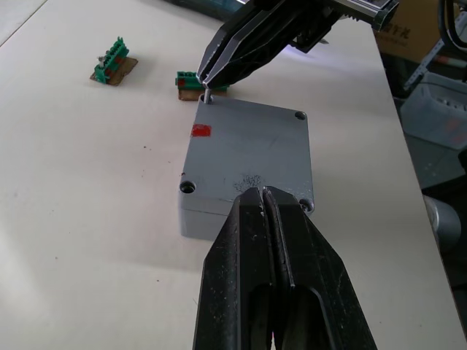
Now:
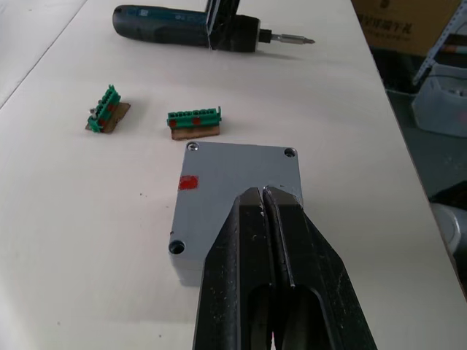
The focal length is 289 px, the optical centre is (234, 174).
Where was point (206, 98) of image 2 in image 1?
hidden
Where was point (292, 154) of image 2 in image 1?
[302, 118]
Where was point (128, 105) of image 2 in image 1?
[136, 61]
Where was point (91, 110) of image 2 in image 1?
[99, 58]
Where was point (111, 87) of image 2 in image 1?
[120, 39]
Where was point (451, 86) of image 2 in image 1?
[440, 95]
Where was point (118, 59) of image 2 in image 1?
[127, 15]
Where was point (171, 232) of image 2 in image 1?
[183, 174]
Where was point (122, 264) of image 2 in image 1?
[123, 210]
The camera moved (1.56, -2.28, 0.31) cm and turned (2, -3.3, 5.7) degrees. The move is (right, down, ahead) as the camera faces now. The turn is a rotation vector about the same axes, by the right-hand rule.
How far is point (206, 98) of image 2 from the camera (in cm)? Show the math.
Same point in image 1: hidden, so can't triangulate
Estimated depth ≈ 29.5 cm
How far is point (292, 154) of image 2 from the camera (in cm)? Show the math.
Same point in image 1: (302, 118)
Lens distortion: small
With the camera's turn undone = (302, 118) rotated by (-2, 3.3, -5.7) degrees = (314, 120)
Disparity in y = 120 − 154 = -34 px
Pixels from centre = 120 − 174 = -54 px
Depth = (focal length × move down − pixels from centre × move ahead) ÷ disparity = (289 × (-2.28) − (-54) × 0.31) ÷ (-34) = (-658.92 − (-16.74)) ÷ (-34) = -642.18 ÷ (-34) = 18.9 cm
